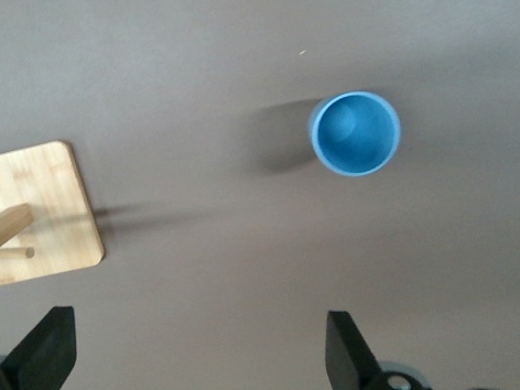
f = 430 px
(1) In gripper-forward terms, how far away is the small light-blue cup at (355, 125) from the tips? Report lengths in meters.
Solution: 0.333
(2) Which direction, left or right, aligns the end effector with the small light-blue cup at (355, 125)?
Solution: right
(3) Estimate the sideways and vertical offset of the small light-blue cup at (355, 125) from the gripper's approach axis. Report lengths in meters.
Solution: right: 0.155 / up: 0.089
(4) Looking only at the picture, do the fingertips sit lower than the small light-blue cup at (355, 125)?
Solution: yes
